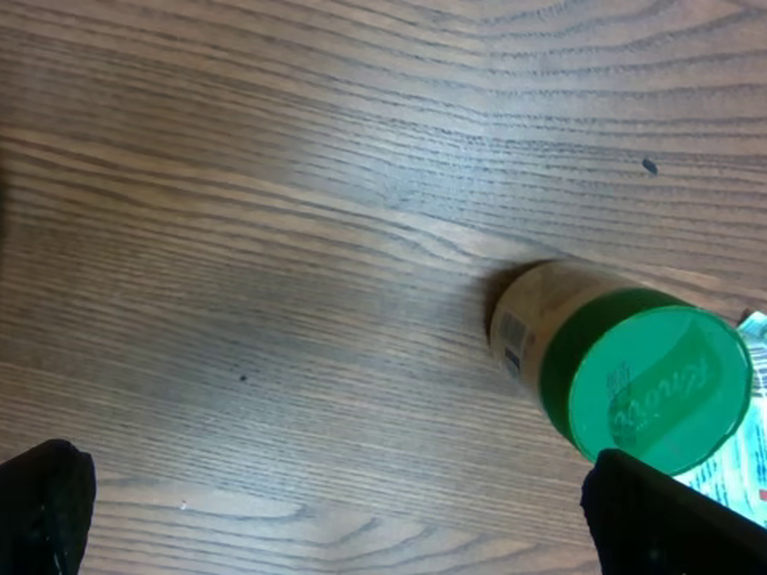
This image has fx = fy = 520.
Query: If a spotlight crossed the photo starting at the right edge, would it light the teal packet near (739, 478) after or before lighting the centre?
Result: before
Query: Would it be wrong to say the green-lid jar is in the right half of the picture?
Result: no
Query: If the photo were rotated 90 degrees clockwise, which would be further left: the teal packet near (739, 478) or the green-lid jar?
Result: the teal packet
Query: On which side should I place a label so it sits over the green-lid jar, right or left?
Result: right
